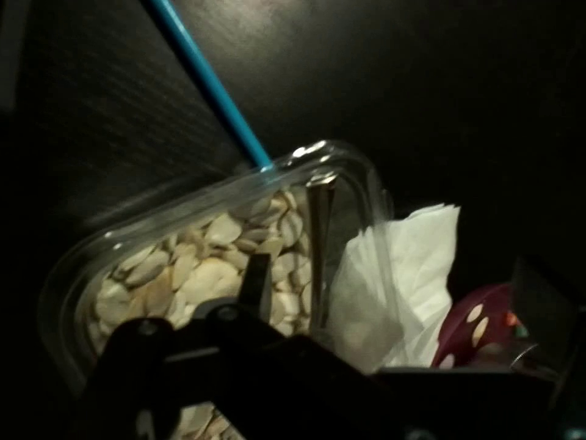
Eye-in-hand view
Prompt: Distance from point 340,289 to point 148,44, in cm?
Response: 16.2cm

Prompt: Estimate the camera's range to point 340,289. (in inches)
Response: 10.4in

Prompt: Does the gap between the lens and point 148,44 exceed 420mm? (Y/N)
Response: N

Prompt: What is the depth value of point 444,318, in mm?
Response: 348mm

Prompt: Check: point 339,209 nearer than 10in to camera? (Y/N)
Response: Y

